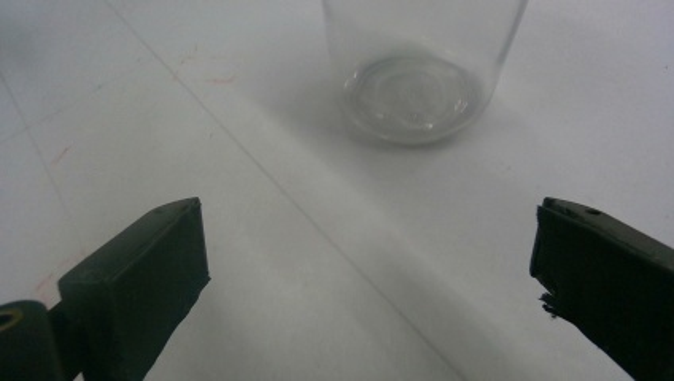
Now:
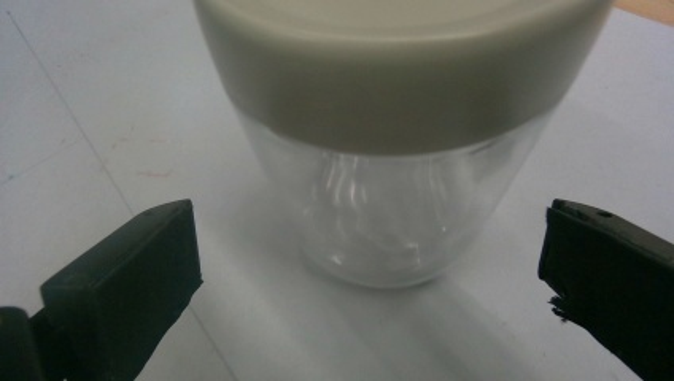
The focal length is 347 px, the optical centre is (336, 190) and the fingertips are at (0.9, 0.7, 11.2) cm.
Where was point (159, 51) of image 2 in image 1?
out of view
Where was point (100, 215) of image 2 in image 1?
[179, 110]
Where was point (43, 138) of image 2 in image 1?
[121, 58]
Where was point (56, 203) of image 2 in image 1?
[141, 104]
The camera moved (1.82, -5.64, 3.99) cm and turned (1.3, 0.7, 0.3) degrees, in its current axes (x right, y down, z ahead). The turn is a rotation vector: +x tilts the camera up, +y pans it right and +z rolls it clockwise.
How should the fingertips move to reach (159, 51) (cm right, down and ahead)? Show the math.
Match in image 1: out of view, so can't triangulate
Depth ≈ 24.0 cm
Right of the camera = (x − centre x) × depth ÷ focal length = (159 − 336) × 24.0 ÷ 347 = -12.2 cm
Down from the camera = (y − centre y) × depth ÷ focal length = (51 − 190) × 24.0 ÷ 347 = -9.6 cm
From the fingertips = (right, down, depth) − fingertips = (-12.2, -9.6, 24.0) − (0.9, 0.7, 11.2) = (-13.1, -10.3, 12.8) cm
Between the fingers? no
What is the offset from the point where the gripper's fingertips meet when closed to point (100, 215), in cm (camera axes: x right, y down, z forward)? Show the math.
Match in image 1: (179, 110)
Lens distortion: small
Corrected for the turn = (179, 110) rotated by (-1.3, -0.7, -0.3) degrees = (174, 119)
Shift in y = 119 − 215 = -96 px
Pixels from centre = 119 − 190 = -71 px
Depth = (focal length × move down − pixels from centre × move ahead) ÷ shift = (347 × (-5.64) − (-71) × 3.99) ÷ (-96) = (-1957.08 − (-283.29)) ÷ (-96) = -1673.79 ÷ (-96) = 17.4 cm
Right of the camera = (x − centre x) × depth ÷ focal length = (100 − 336) × 17.4 ÷ 347 = -11.8 cm
Down from the camera = (y − centre y) × depth ÷ focal length = (215 − 190) × 17.4 ÷ 347 = 1.3 cm
From the fingertips = (right, down, depth) − fingertips = (-11.8, 1.3, 17.4) − (0.9, 0.7, 11.2) = (-12.7, 0.6, 6.2) cm
Between the fingers? no
